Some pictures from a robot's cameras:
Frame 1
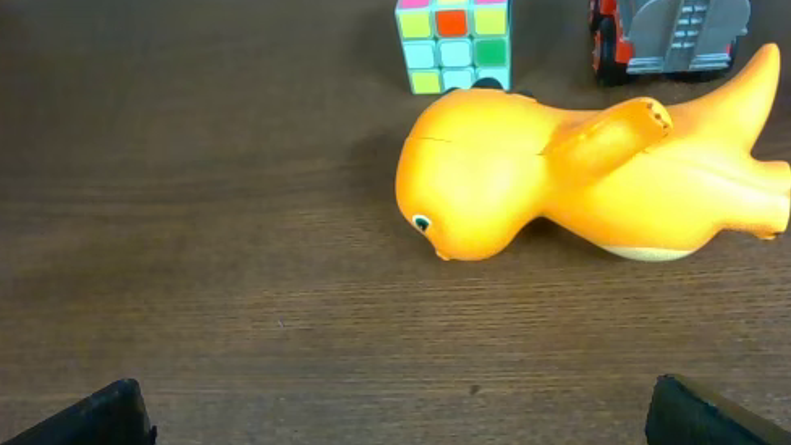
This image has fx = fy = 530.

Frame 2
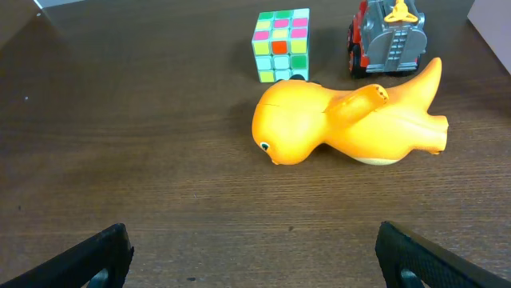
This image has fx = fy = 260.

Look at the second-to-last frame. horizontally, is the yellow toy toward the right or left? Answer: right
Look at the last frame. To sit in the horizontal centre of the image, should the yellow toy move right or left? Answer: left
